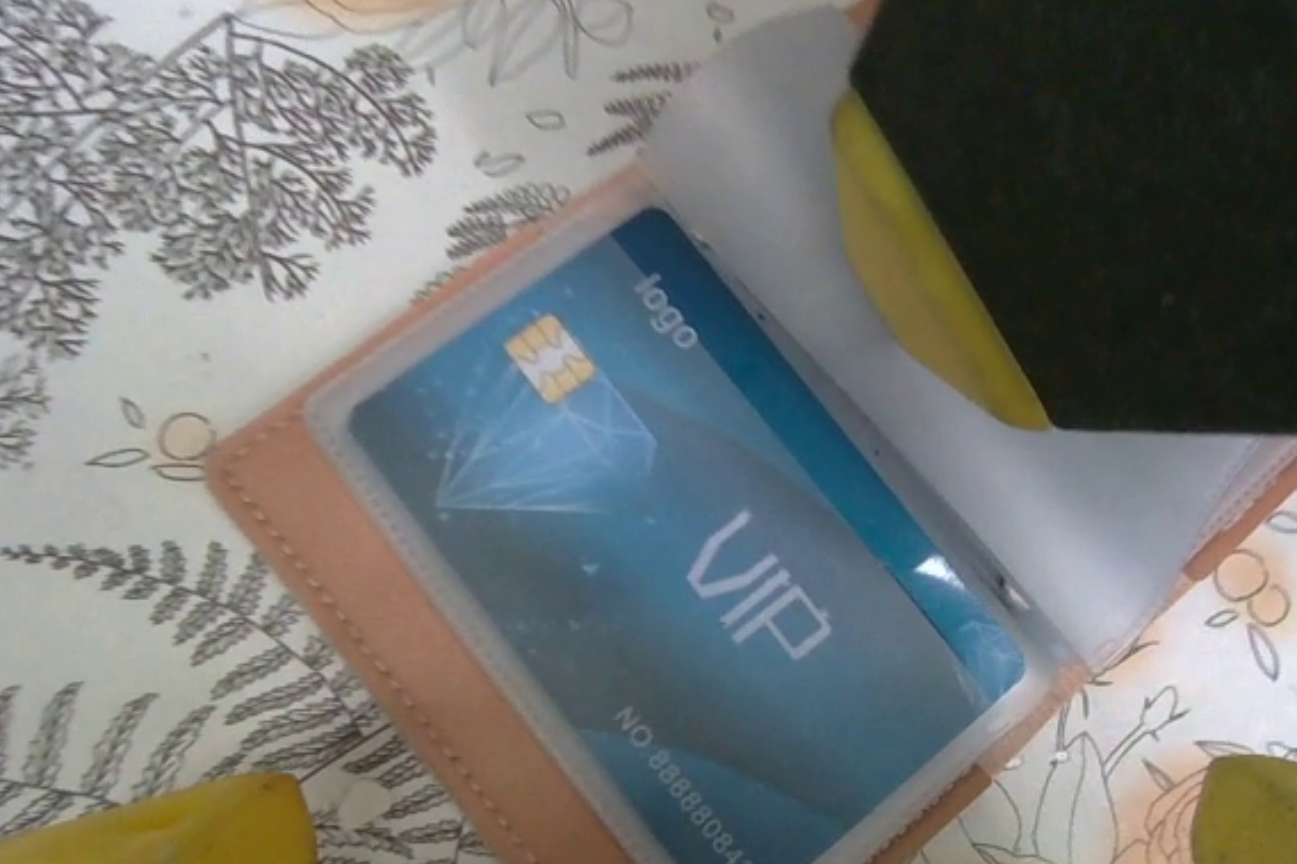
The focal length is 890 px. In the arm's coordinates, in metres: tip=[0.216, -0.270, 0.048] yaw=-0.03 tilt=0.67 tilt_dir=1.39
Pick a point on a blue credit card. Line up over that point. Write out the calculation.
Blue credit card: at (755, 641)
Spot straight below the gripper: (728, 782)
Error right in the image ≈ 0.004 m
Error up in the image ≈ 0.018 m
Image right, in the arm's axes = (cos(yaw), sin(yaw)) = (cos(-0.03), sin(-0.03)) = (1.000, -0.030)
Image up, in the arm's axes = (-sin(yaw), cos(yaw)) = (0.030, 1.000)
Move = error right × image right + error up × image up = 0.004 × (1.000, -0.030) + 0.018 × (0.030, 1.000) = (0.005, 0.018) m
Goal = tip + move = (0.216, -0.270) + (0.005, 0.018) = (0.221, -0.252) m
Length of the move = √(0.005² + 0.018²) = 0.019 m
Lined up to begin with (within 0.02 m)? 0.019 < 0.02, so yes
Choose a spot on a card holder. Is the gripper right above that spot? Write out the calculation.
Card holder: at (288, 482)
Spot straight below the gripper: (728, 782)
Error right in the image ≈ -0.061 m
Error up in the image ≈ 0.041 m
Image right, in the arm's axes = (cos(yaw), sin(yaw)) = (cos(-0.03), sin(-0.03)) = (1.000, -0.030)
Image up, in the arm's axes = (-sin(yaw), cos(yaw)) = (0.030, 1.000)
Move = error right × image right + error up × image up = -0.061 × (1.000, -0.030) + 0.041 × (0.030, 1.000) = (-0.060, 0.043) m
Goal = tip + move = (0.216, -0.270) + (-0.060, 0.043) = (0.156, -0.227) m
Length of the move = √((-0.060)² + 0.043²) = 0.074 m
Lined up (within 0.02 m)? 0.074 ≥ 0.02, so no
